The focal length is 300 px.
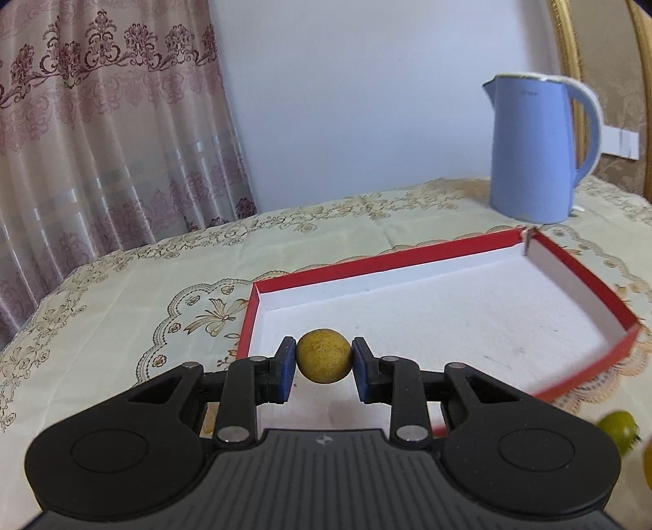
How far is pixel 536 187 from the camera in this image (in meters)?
0.36

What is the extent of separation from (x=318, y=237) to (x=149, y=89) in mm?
865

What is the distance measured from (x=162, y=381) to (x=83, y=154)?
3.065 ft

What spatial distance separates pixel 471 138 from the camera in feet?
3.14

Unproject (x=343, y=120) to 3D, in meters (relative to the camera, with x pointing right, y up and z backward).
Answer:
(0.074, 0.565, -1.046)

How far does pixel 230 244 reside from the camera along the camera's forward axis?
0.48 m

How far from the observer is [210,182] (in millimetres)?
1122

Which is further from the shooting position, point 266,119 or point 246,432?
point 266,119

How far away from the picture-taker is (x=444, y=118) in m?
0.94

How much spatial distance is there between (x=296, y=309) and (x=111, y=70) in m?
0.93

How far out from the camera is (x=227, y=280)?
1.245ft

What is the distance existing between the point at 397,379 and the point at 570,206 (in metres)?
0.50

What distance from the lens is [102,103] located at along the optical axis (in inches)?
24.25

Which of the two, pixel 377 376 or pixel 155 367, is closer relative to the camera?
pixel 377 376

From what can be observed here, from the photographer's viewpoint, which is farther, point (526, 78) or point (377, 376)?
point (526, 78)

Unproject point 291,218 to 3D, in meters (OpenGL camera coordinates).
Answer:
(-0.057, 0.094, -0.537)

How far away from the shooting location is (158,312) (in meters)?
0.34
